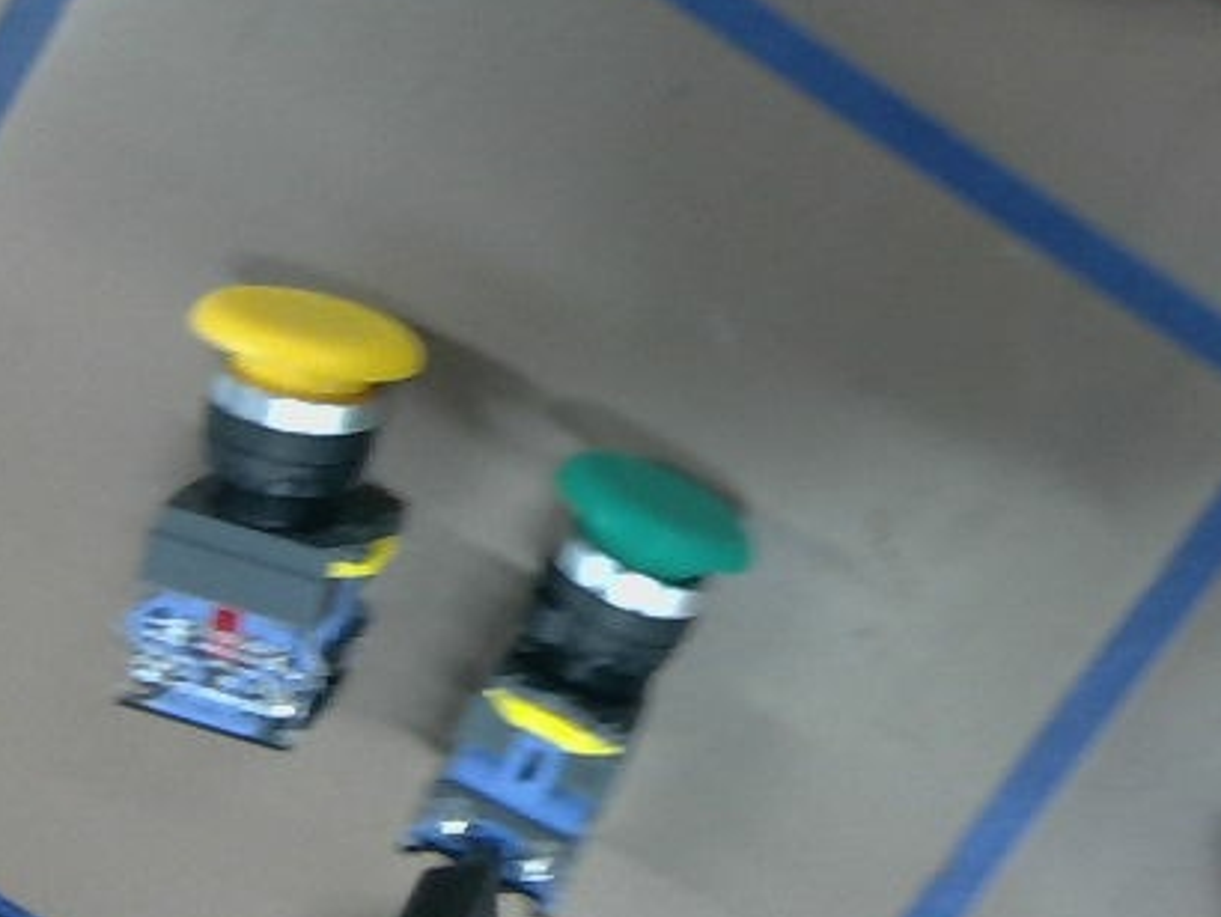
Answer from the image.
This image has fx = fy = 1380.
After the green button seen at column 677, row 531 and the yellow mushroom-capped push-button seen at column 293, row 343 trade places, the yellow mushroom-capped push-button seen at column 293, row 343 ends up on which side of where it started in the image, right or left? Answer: right
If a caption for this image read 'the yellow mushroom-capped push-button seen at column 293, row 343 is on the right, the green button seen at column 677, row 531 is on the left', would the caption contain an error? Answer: yes
